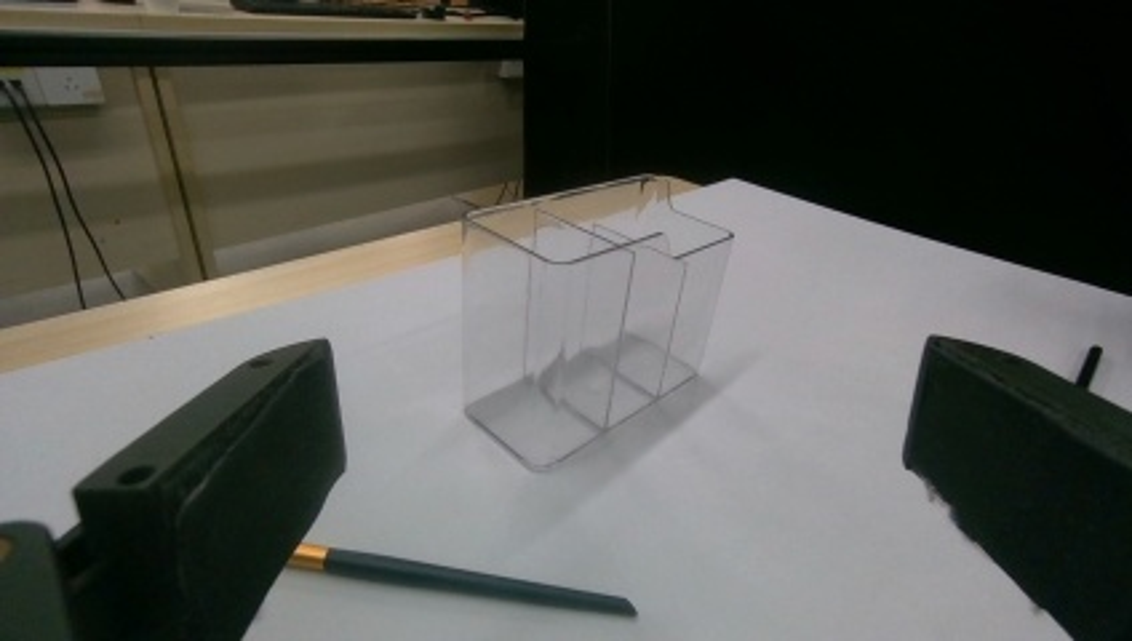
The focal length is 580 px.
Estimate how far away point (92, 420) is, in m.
0.256
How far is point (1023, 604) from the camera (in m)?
0.218
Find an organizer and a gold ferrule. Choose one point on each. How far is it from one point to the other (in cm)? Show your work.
Organizer: pixel (596, 265), depth: about 21.7 cm
Gold ferrule: pixel (316, 559), depth: about 20.3 cm
Difference across the image: about 14.5 cm
Depth difference = 21.7 - 20.3 = 1.4 cm
Distance = sqrt(difference across the image^2 + depth difference^2) = sqrt(14.5^2 + 1.4^2) = 14.6 cm
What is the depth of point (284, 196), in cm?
144.0
